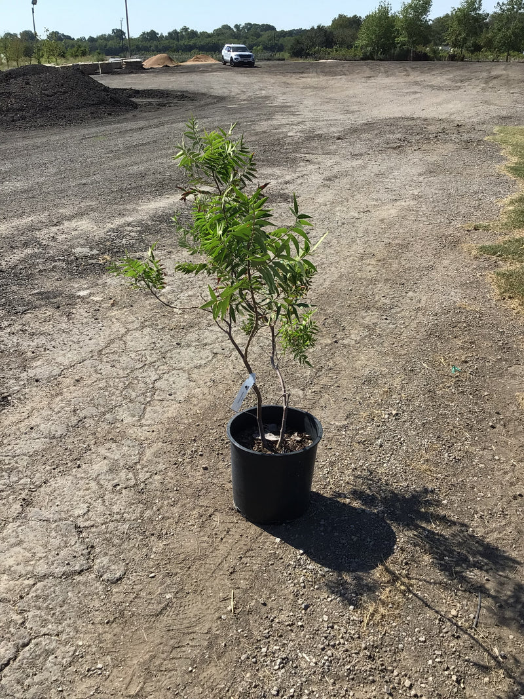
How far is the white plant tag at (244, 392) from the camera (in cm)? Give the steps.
Edges: (254, 373), (233, 411)
True size ≈ 20.9 cm
Size in the image = √((254 − 233)² + (411 − 373)²) = 43 px
Focal length ≈ 560 px
Distance from the camera = focal length × true size / size in the image = 560 × 20.9 / 43 = 272.2 cm
